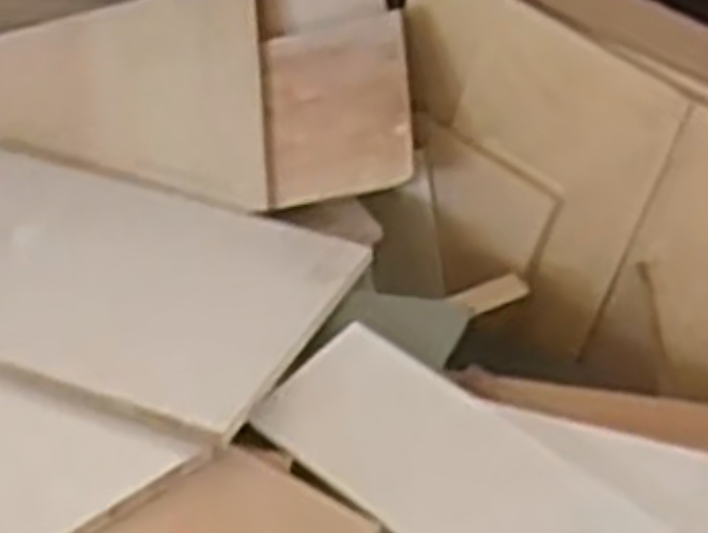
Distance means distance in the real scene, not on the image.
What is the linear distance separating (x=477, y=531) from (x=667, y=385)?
13.27 inches

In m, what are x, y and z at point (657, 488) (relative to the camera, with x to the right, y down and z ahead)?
(0.250, 0.183, 1.163)

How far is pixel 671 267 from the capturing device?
4.579 feet

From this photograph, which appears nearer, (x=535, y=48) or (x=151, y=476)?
(x=151, y=476)

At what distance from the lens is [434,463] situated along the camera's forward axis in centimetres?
122.1

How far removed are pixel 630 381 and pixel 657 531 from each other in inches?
12.29

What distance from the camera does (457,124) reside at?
60.44 inches

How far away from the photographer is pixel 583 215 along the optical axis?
1461 millimetres

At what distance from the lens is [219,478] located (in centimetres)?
121.9

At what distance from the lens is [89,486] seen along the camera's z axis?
118.7 centimetres

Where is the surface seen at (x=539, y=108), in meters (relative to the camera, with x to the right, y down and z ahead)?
(0.195, -0.166, 1.478)

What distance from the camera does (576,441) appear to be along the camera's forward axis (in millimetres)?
1196

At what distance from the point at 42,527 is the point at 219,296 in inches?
13.25

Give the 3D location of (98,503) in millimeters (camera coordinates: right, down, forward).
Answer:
(-215, 198, 1181)

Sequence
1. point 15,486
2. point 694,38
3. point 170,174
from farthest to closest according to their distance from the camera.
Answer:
point 170,174 → point 694,38 → point 15,486

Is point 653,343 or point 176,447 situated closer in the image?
point 176,447

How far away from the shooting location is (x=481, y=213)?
1.526 meters

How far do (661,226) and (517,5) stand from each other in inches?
10.92

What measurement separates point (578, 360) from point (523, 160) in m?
0.219

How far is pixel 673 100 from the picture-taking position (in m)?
1.369

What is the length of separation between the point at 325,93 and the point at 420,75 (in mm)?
109

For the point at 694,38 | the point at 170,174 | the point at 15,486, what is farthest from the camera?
the point at 170,174

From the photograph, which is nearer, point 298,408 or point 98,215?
point 298,408
